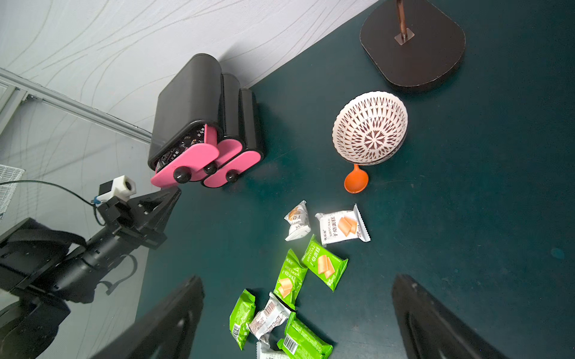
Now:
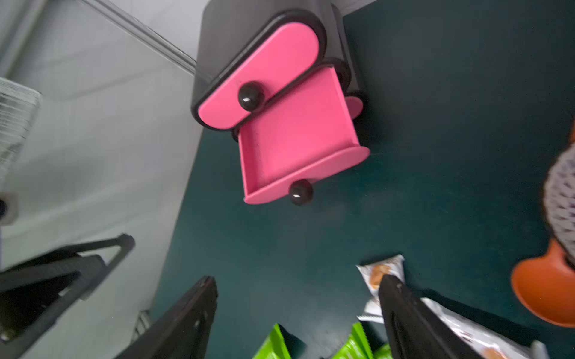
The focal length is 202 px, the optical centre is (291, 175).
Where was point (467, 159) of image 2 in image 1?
[321, 142]
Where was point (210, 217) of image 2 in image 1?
[179, 248]
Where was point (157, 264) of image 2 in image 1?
[128, 321]
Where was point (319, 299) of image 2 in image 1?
[267, 253]
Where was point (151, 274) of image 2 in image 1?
[122, 333]
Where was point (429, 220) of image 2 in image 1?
[312, 178]
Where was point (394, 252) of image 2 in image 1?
[300, 202]
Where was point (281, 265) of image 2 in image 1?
[240, 248]
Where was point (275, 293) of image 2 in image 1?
[240, 269]
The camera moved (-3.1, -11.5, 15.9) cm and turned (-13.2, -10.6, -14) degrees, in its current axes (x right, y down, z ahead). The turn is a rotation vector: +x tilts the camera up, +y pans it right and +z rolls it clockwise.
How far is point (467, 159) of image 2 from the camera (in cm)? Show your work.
In image 1: (321, 142)
Lens distortion: small
Without the rotation = (321, 142) rotated by (13.2, 10.6, 14) degrees = (378, 103)
Disparity in x = 378 − 467 = -89 px
Pixels from centre = 378 − 291 = 87 px
Depth = (focal length × move right − pixels from centre × move ahead) ÷ disparity = (202 × (-3.1) − 87 × 15.9) ÷ (-89) = (-626.2 − 1383.3) ÷ (-89) = -2009.5 ÷ (-89) = 22.6 cm
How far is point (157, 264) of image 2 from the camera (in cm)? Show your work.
In image 1: (128, 321)
Lens distortion: small, but non-square pixels can throw off triangulation
Depth ≈ 62.3 cm
